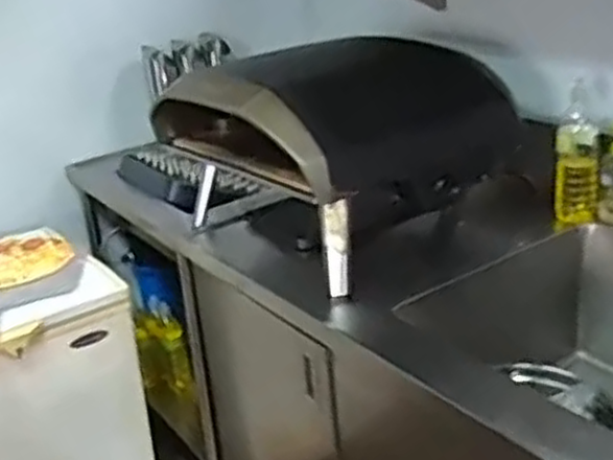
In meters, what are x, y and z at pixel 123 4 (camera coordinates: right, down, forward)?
(-0.523, -0.644, 2.268)

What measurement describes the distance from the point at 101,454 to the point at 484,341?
95.1 centimetres

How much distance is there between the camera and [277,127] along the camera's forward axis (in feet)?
4.16

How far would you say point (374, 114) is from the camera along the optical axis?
170.1 cm

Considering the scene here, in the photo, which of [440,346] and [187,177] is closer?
[440,346]

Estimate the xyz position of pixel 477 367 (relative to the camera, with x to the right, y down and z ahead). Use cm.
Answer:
(24.4, 19.5, 113.7)

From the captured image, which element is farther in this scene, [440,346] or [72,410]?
[72,410]

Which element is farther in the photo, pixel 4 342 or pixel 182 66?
pixel 182 66

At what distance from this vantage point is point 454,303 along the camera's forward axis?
1904mm

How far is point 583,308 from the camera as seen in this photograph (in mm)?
1653

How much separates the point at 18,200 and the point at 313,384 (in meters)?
1.25

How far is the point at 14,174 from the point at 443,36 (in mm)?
1242

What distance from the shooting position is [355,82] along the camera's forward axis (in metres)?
1.68

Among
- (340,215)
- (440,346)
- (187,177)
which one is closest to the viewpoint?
(440,346)

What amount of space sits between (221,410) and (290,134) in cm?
93.9

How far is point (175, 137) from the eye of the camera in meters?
1.67

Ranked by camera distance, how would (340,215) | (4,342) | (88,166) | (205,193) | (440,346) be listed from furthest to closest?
(88,166)
(205,193)
(4,342)
(340,215)
(440,346)

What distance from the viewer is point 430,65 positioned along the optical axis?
1.60 m

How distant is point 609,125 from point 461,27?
1.728 feet

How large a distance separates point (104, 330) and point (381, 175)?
711mm

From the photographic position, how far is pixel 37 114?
222.4 cm

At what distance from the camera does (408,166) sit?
172.9 centimetres

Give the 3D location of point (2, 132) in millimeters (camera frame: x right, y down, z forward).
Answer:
(-844, -271, 2194)
